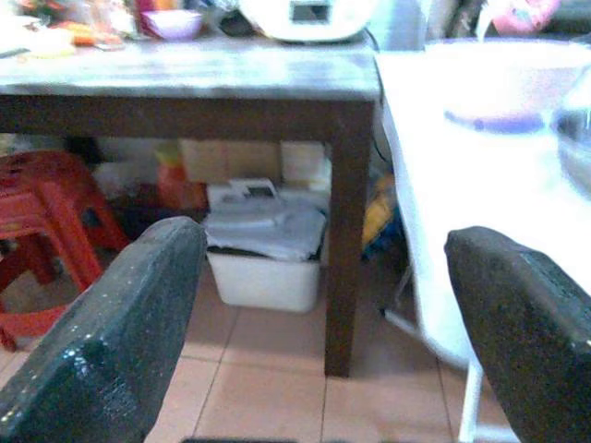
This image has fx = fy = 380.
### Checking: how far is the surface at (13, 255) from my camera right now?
112.8 cm, roughly.

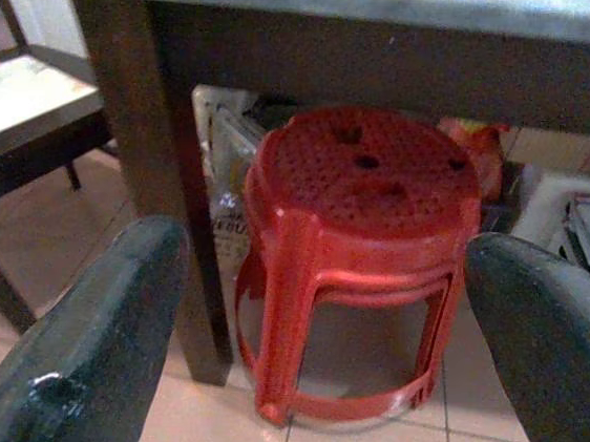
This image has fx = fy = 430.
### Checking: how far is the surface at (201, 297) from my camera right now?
59.6 cm, roughly.

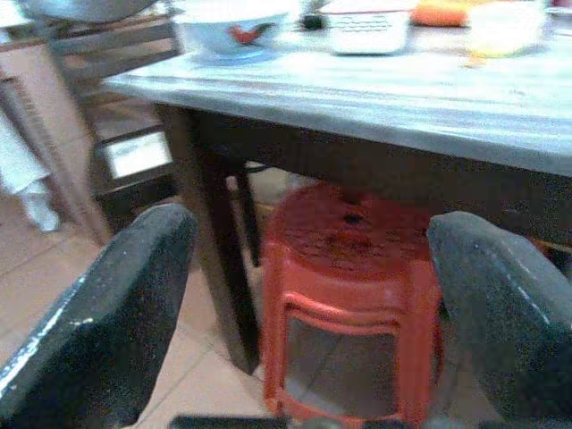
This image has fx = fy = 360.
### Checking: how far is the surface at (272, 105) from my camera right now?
33.5 cm, roughly.

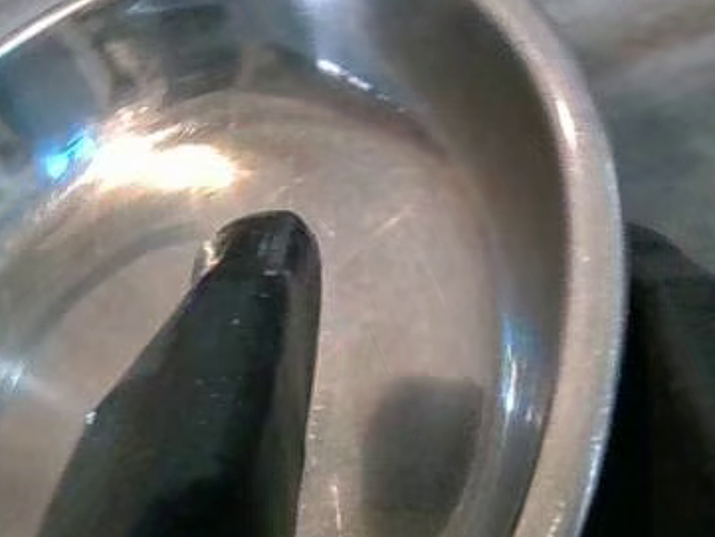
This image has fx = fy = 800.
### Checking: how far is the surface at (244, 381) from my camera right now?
6.8 cm, roughly.

